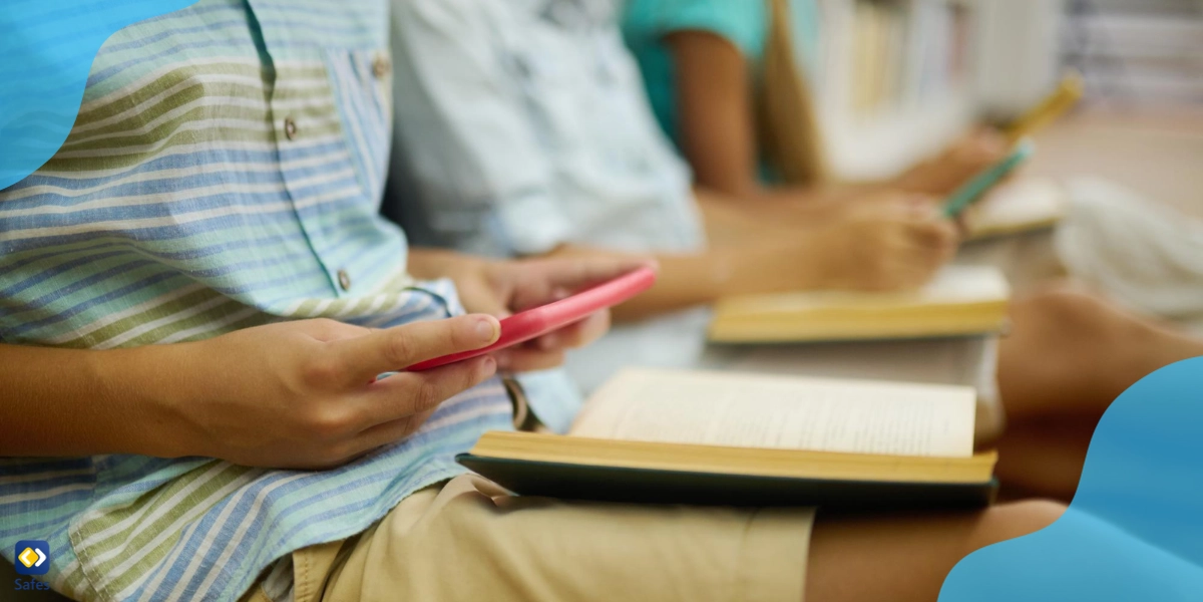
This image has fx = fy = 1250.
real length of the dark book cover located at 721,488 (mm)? approx. 243 mm
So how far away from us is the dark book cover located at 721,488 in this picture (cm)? approx. 56.1 cm
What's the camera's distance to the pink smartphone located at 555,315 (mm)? approx. 584 mm
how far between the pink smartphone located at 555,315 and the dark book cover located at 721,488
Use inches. approx. 4.3 in
